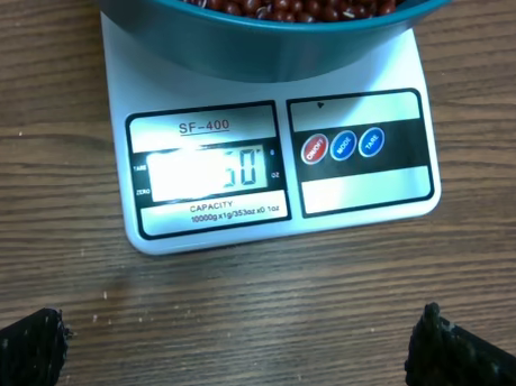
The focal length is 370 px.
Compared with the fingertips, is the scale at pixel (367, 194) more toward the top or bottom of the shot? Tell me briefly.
The scale at pixel (367, 194) is nearer the top of the shot than the fingertips.
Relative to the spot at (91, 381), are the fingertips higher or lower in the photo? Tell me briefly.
In the photo, the fingertips appear higher than the spot at (91, 381).
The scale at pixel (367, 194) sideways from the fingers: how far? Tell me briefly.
Approximately 5.9 cm right.
